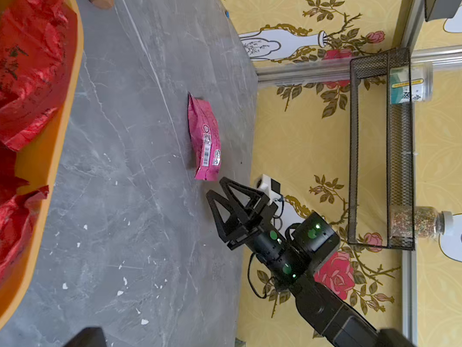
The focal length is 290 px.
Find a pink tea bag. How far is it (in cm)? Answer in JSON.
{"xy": [205, 139], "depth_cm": 47.8}
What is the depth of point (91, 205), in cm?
31.2
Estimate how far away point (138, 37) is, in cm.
37.6
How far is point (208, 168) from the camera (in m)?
0.50
